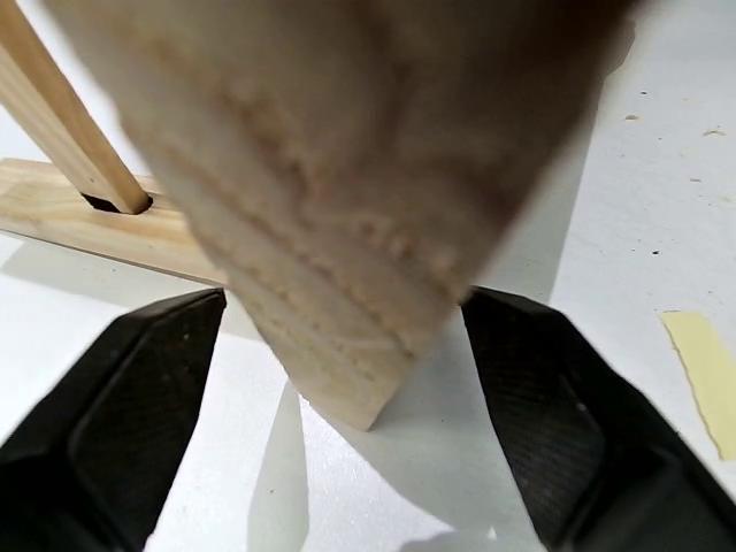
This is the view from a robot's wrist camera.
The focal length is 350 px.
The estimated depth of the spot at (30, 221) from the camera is 6 inches.
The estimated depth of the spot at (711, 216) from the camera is 6 inches.
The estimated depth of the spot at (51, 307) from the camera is 6 inches.
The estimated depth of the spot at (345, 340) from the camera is 3 inches.
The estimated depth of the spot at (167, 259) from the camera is 6 inches.
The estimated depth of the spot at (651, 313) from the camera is 5 inches.
